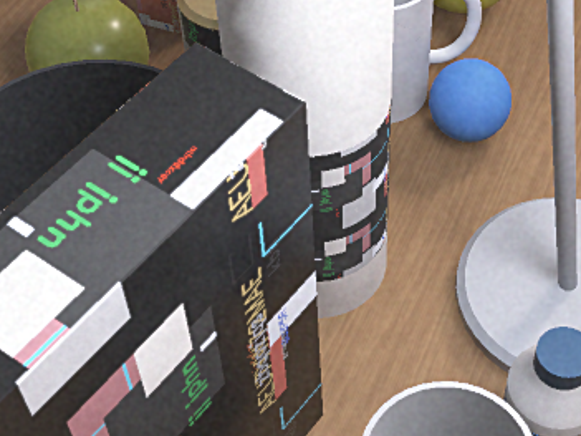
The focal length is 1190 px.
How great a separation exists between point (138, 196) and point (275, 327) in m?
0.140

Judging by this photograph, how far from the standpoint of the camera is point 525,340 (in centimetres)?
70.5

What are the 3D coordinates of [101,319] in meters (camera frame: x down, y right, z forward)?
(0.037, -0.068, 0.440)

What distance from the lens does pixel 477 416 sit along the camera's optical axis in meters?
0.599

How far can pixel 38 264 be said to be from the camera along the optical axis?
445 millimetres

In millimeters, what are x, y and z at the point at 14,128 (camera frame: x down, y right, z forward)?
(-56, -172, 768)

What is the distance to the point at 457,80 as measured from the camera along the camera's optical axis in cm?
78.8

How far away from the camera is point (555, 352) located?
23.38 inches

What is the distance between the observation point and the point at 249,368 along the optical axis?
57.5 centimetres

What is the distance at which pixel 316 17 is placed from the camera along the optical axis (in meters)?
0.554

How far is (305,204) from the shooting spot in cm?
53.7

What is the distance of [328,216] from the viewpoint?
0.662 metres

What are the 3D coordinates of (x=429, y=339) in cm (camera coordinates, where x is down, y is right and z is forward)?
(7.5, 8.6, 73.0)
